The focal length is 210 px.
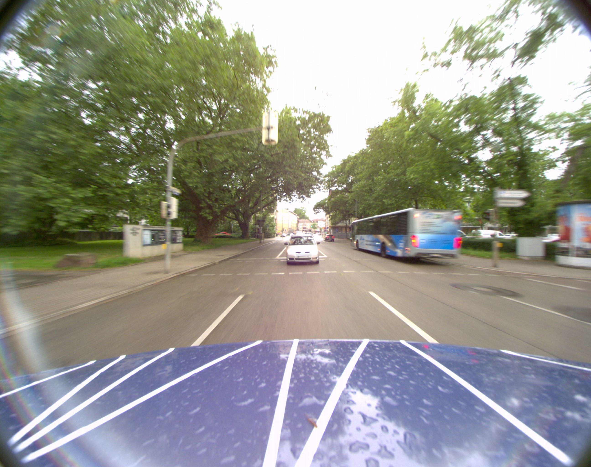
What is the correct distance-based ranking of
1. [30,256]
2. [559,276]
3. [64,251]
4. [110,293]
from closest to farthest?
[110,293]
[559,276]
[30,256]
[64,251]

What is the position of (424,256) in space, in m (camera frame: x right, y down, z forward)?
(6.11, 0.97, 9.88)

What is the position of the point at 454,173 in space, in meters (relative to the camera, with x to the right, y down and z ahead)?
(11.71, -4.60, 15.34)

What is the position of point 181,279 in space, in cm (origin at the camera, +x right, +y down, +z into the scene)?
(-455, 172, 821)

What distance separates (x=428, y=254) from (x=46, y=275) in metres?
16.0

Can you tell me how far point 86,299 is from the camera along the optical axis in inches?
217

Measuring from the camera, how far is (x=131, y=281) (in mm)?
7415

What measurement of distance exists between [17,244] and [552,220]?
40.6m

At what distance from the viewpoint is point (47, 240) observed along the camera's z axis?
19625 mm

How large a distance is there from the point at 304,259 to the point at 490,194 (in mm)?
14650

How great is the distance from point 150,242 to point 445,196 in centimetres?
2415

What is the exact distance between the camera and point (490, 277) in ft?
27.6

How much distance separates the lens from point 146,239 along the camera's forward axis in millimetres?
12000

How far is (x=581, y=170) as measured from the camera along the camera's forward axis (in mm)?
13515

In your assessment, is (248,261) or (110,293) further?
(248,261)

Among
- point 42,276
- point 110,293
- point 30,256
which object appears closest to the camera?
point 110,293

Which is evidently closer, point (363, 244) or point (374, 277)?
point (374, 277)

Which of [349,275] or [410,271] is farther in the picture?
[410,271]

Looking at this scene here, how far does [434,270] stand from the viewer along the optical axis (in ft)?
32.2

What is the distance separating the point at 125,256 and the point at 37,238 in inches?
593

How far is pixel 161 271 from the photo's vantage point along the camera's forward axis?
920cm

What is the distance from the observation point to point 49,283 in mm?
6798

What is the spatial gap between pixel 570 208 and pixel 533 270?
3384 millimetres
